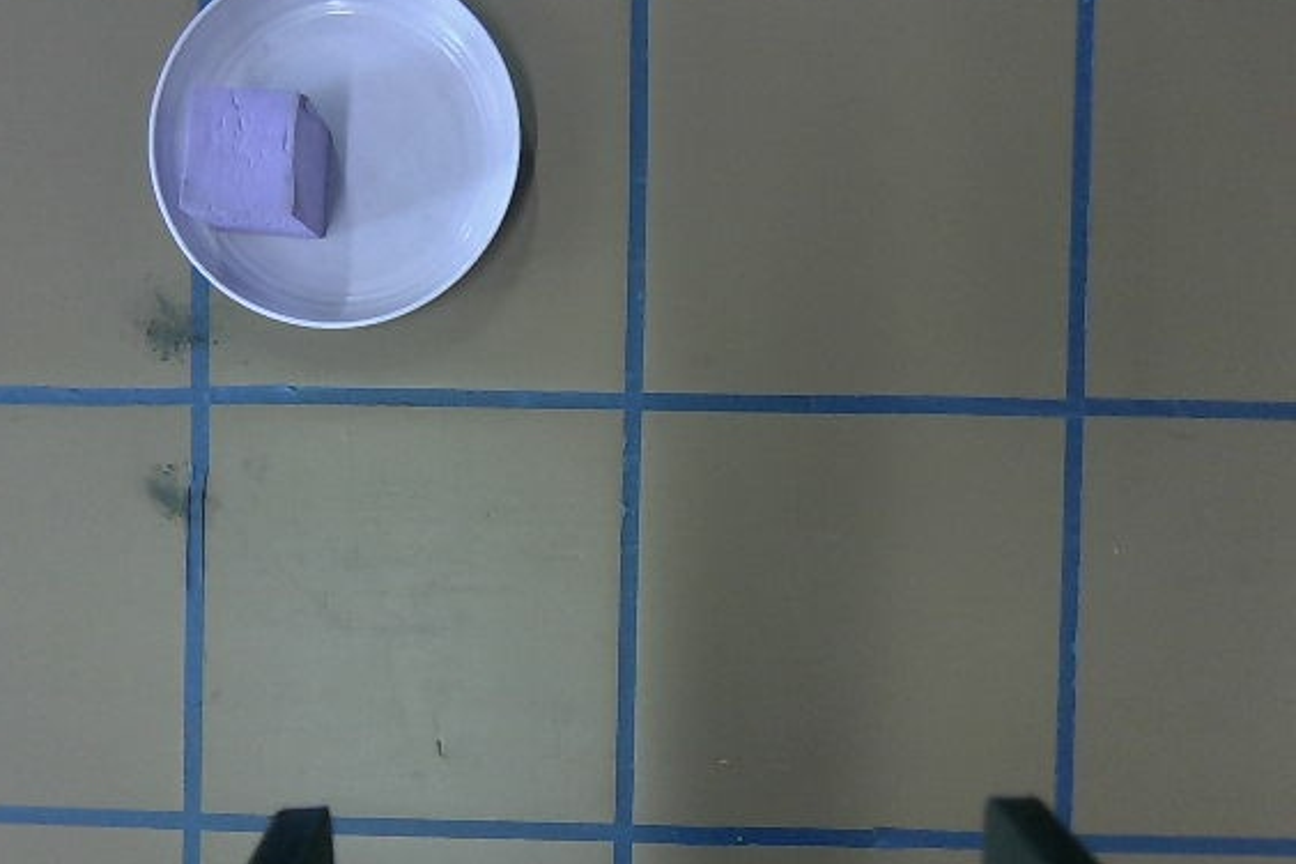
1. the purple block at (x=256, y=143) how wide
7.0 centimetres
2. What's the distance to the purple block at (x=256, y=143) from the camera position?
52.7 centimetres
